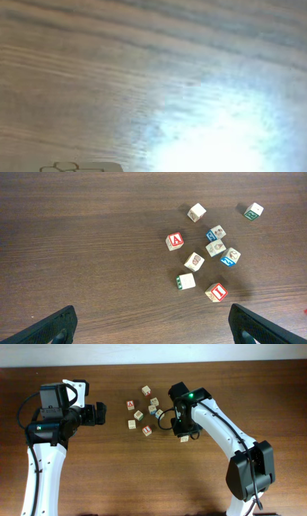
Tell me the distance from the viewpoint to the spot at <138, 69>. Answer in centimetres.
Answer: 19.1
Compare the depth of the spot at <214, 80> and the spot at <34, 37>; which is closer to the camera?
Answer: spot at <34, 37>
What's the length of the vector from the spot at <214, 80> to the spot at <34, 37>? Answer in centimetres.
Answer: 9.6
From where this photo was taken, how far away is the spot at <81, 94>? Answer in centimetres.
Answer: 19.2
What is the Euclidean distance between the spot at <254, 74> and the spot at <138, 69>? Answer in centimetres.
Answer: 6.1
